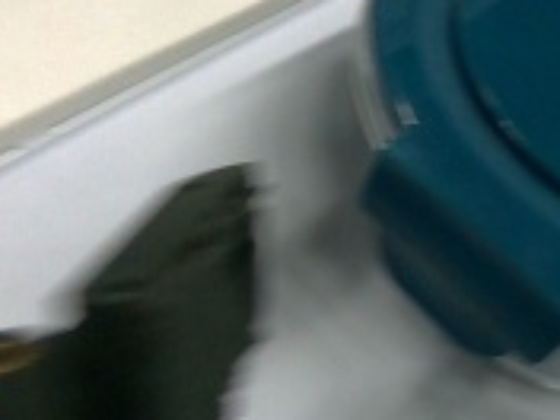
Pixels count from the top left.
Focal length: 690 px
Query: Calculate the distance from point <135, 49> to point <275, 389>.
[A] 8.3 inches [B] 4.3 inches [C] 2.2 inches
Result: B
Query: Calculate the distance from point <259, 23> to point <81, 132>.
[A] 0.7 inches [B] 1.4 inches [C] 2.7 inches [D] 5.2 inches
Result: C
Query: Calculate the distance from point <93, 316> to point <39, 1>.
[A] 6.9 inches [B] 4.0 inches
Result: A
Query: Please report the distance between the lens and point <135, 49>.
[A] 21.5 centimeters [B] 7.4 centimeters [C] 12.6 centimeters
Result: A
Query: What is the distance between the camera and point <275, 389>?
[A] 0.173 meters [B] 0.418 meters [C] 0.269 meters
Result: A
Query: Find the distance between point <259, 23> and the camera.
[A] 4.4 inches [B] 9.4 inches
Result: B
